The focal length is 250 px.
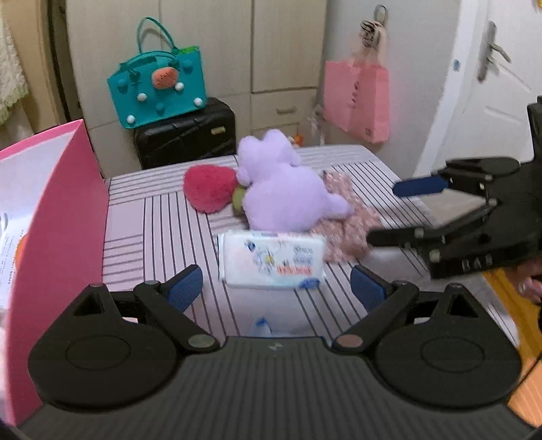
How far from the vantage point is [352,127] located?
34.25 inches

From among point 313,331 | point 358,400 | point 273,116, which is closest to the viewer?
point 358,400

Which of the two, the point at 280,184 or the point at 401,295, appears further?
the point at 280,184

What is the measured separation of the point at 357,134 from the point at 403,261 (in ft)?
2.352

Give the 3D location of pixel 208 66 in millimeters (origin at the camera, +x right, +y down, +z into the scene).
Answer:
(-250, -547, 843)

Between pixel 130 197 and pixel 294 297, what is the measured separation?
226 millimetres

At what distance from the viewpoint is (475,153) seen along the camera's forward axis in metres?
0.764

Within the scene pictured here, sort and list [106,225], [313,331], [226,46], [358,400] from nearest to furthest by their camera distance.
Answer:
[358,400]
[313,331]
[106,225]
[226,46]

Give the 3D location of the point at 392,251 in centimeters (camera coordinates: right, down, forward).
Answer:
(12.4, 4.5, 24.1)

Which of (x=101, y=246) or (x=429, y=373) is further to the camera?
(x=101, y=246)

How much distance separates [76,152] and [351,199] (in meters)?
0.274

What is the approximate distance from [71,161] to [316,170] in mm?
293

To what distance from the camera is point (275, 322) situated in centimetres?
18.4

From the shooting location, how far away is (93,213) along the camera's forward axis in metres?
0.208

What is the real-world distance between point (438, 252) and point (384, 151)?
0.807 m

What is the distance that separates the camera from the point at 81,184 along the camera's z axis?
0.607ft

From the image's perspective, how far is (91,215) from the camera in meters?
0.201

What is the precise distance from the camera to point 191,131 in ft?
2.507

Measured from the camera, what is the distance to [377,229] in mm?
187

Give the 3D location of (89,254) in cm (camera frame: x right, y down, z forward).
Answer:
(-16.2, 4.0, 17.6)

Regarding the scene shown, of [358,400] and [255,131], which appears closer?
[358,400]

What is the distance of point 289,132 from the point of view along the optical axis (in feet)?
4.055

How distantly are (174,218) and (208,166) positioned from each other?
0.067 meters
